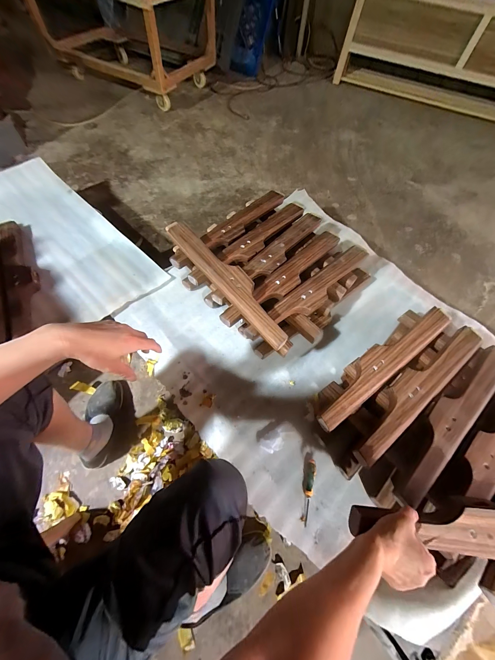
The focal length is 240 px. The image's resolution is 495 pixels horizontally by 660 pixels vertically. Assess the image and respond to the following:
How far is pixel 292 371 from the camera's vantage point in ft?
2.489

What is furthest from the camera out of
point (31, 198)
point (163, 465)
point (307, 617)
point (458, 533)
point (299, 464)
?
point (31, 198)

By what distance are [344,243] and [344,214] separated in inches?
18.74

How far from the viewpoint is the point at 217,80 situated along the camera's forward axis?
80.70 inches

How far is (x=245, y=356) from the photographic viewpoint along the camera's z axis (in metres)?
0.769

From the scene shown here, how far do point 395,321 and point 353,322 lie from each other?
6.09 inches

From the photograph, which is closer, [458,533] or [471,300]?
[458,533]

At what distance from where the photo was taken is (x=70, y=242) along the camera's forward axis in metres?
1.027

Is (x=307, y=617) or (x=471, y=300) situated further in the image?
(x=471, y=300)

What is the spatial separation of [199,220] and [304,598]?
1.385 meters

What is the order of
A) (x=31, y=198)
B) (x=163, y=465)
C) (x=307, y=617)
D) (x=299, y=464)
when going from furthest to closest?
(x=31, y=198) → (x=163, y=465) → (x=299, y=464) → (x=307, y=617)

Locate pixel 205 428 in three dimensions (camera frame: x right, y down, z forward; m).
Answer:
(-0.114, 0.267, 0.664)

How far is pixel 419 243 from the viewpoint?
1.349 metres

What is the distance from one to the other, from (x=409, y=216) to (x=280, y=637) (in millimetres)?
1829

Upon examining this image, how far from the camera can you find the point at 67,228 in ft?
3.379

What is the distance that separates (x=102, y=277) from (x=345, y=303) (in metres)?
0.898

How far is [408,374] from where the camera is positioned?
65.6cm

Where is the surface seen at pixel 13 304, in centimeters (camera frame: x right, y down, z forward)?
(-77.5, -8.5, 81.0)

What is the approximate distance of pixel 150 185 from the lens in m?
1.507

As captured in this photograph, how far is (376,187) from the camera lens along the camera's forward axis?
1.604 m

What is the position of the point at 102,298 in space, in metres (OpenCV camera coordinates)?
(-0.514, -0.111, 0.864)

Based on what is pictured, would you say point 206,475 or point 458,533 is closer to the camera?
point 206,475

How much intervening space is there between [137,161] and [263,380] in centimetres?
173.6
